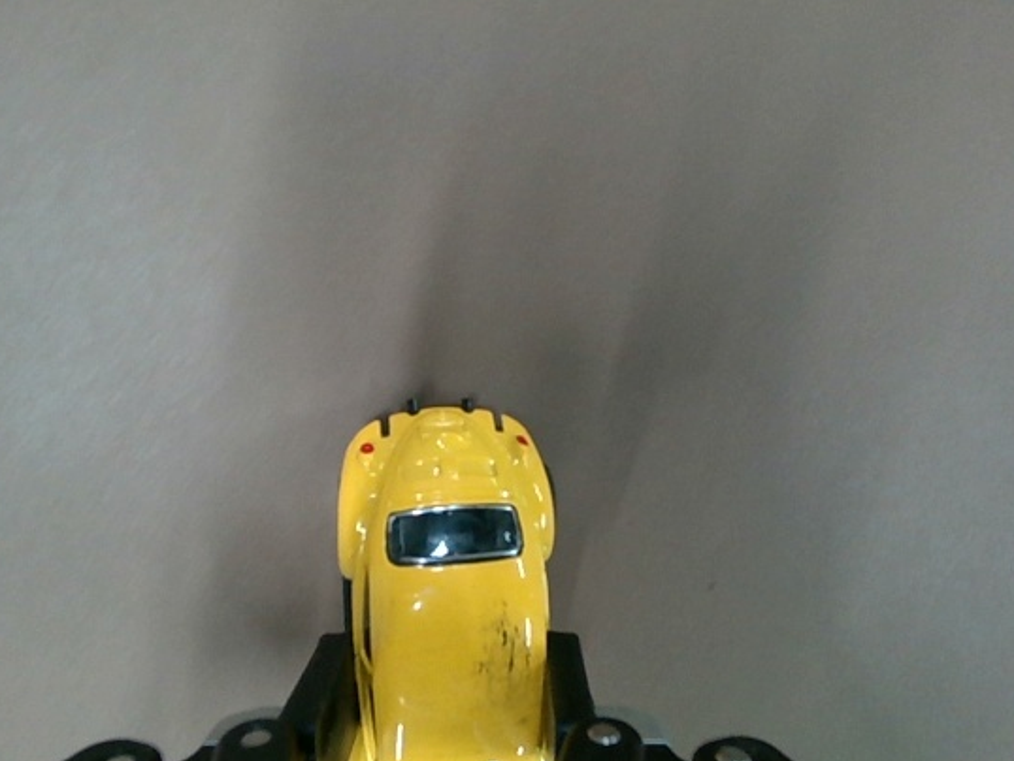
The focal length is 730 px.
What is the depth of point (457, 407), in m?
0.164
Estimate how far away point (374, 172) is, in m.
0.153
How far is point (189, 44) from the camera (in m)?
0.142
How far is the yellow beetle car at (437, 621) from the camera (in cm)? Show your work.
True size ~ 3.8 cm
Edge pixels: (349, 621), (547, 621)
Size in the image = 547 - 349 = 198 px
Depth = focal length * true size / size in the image = 730 * 3.8 / 198 = 14.0 cm
